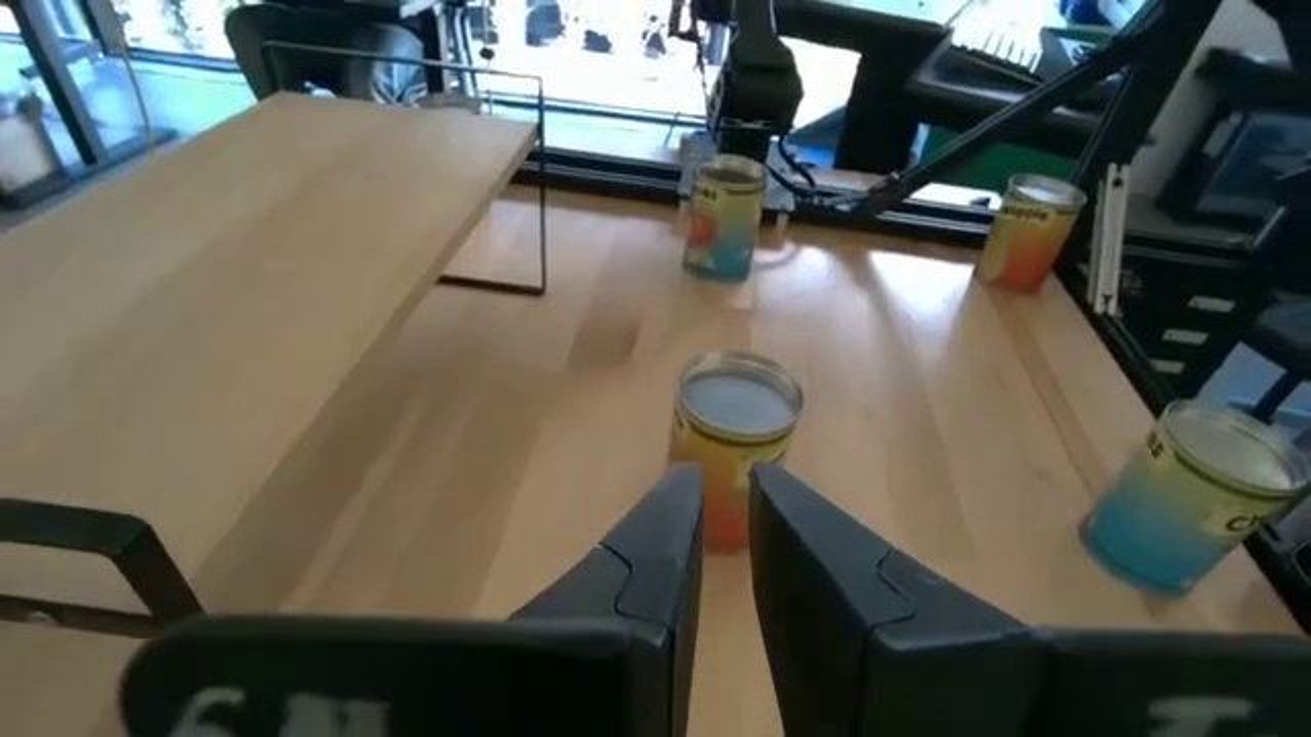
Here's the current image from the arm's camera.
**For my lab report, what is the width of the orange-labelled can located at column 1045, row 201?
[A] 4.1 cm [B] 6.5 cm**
B

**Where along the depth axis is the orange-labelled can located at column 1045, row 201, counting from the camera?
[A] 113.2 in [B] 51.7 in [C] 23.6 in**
C

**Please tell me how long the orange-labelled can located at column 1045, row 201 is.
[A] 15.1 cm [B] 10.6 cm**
B

